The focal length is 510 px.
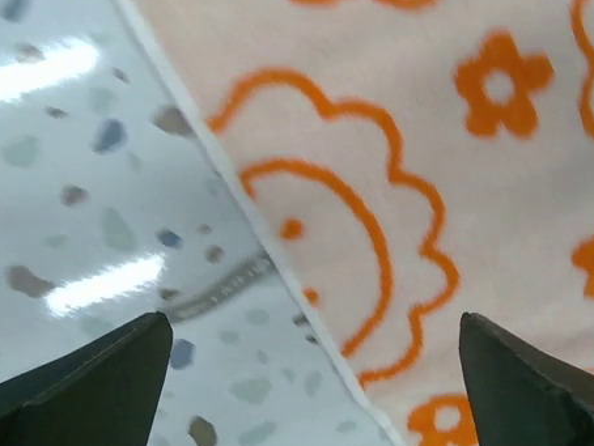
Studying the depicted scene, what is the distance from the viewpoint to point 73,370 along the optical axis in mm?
100

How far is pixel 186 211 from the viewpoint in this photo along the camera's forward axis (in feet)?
0.753

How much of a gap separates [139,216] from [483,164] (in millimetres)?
161

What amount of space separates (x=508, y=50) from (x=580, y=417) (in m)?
0.202

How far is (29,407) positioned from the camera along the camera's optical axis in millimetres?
83

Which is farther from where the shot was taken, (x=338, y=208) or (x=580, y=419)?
(x=338, y=208)

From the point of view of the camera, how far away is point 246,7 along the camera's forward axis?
0.699 ft

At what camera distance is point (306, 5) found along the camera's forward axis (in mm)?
216

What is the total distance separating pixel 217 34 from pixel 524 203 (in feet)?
0.545

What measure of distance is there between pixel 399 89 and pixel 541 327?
0.502 ft

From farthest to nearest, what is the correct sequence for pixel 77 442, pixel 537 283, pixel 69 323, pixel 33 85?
pixel 537 283 → pixel 69 323 → pixel 33 85 → pixel 77 442

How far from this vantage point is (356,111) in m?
0.229

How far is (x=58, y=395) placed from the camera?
89 mm

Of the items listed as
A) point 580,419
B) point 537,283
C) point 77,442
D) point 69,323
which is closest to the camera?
point 580,419

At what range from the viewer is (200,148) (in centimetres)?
22.4

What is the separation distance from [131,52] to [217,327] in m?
0.125

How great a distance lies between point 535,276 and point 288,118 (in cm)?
15.4

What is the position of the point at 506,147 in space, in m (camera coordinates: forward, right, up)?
(0.242, 0.103, 0.037)

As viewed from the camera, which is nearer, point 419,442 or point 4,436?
point 4,436

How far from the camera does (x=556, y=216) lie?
0.835 ft

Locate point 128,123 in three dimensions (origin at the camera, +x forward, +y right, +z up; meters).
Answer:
(0.218, -0.069, 0.041)

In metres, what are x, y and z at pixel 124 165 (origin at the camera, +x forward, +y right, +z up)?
(0.222, -0.072, 0.024)

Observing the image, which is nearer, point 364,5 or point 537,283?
point 364,5
